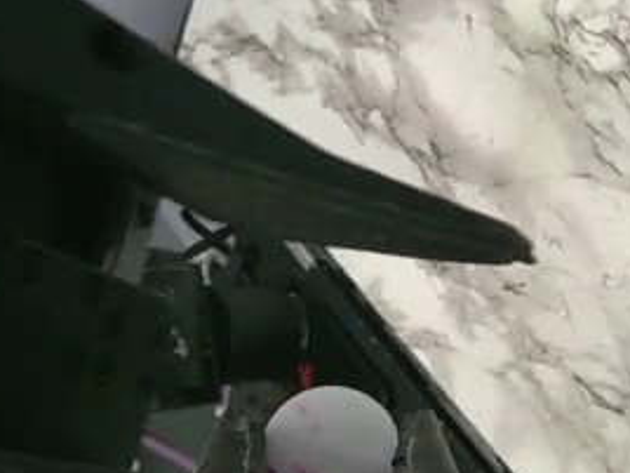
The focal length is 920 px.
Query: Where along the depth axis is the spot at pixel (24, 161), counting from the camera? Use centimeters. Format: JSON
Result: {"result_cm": 16.9}
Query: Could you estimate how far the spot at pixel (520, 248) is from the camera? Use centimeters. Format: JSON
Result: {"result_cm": 16.9}
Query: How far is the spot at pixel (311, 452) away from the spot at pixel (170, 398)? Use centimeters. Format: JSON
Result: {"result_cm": 38.5}
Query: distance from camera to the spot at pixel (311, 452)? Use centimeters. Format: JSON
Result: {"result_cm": 12.6}
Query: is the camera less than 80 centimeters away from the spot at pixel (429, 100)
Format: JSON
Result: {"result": true}
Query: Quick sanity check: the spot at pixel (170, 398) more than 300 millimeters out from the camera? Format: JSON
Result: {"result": true}
